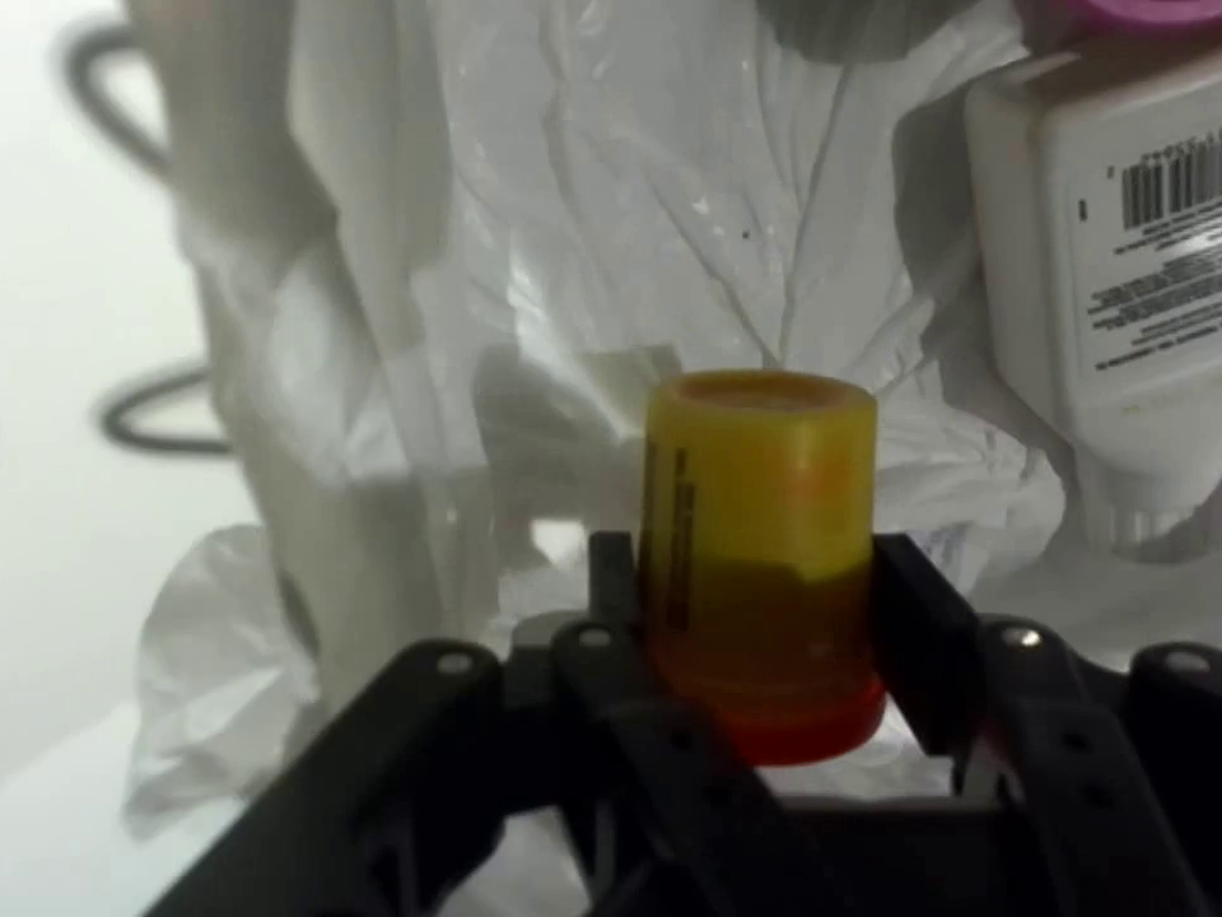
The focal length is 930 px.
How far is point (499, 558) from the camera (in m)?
0.19
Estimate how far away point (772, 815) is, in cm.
8.6
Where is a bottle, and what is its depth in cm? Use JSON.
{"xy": [1184, 242], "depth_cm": 16.3}
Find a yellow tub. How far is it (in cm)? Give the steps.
Pixel: (764, 479)
Edges: (756, 370), (765, 765)
Size in the image = √((765 - 756)² + (765 - 370)²) = 395 px
True size ≈ 6.2 cm
Distance = focal length · true size / size in the image = 930 · 6.2 / 395 = 14.6 cm
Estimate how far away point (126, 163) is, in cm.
17.6
